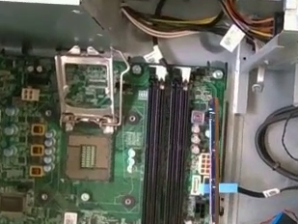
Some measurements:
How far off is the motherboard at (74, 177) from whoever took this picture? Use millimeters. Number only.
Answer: 347
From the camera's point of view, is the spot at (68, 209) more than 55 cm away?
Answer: no
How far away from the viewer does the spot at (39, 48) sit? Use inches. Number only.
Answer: 14.3
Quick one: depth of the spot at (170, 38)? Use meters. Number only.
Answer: 0.347
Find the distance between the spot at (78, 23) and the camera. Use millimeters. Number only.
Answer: 248
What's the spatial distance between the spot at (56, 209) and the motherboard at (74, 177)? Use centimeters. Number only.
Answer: 3.5
